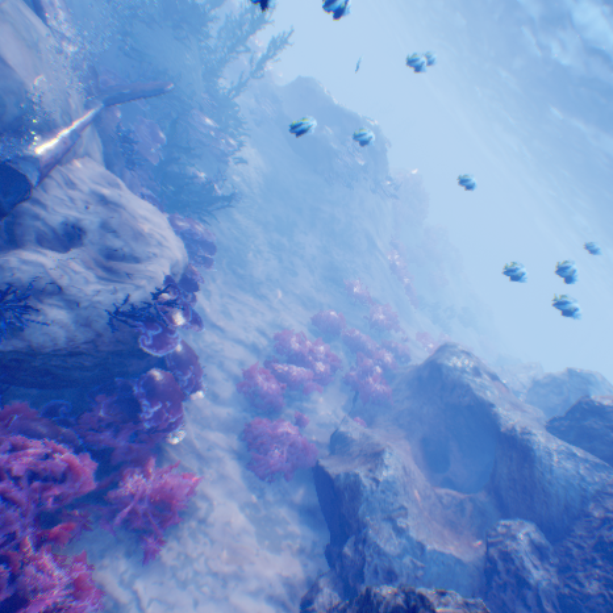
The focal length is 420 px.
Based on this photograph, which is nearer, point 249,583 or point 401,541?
point 249,583

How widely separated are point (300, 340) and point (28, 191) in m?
8.59

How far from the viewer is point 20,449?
5699mm

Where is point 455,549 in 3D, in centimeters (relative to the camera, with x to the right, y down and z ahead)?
(277, 441, 782)

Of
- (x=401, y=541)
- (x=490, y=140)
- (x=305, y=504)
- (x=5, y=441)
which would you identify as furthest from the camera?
(x=490, y=140)

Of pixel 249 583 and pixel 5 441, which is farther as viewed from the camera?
pixel 249 583

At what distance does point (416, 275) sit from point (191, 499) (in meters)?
25.3

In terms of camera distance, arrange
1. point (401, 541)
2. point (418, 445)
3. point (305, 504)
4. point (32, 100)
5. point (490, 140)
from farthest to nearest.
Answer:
point (490, 140) → point (418, 445) → point (305, 504) → point (401, 541) → point (32, 100)

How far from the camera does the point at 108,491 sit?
662cm

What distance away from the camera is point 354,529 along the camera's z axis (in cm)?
795

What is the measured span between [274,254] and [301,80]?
12.4m

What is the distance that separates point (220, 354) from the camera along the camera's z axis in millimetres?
11497

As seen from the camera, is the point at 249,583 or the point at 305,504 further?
the point at 305,504

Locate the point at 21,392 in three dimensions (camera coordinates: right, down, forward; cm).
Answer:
(-407, 121, 667)

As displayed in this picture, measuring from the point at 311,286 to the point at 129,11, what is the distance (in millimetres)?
10516

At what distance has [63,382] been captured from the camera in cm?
703

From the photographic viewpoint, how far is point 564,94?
19.0 m

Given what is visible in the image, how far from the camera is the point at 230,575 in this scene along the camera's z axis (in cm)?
694

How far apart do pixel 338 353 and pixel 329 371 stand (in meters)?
1.31

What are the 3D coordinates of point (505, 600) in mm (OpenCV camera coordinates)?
(3191, 4637, 6764)

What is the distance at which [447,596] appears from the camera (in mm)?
5057

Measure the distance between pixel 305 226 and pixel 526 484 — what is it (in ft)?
43.8

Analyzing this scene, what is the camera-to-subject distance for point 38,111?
22.2ft
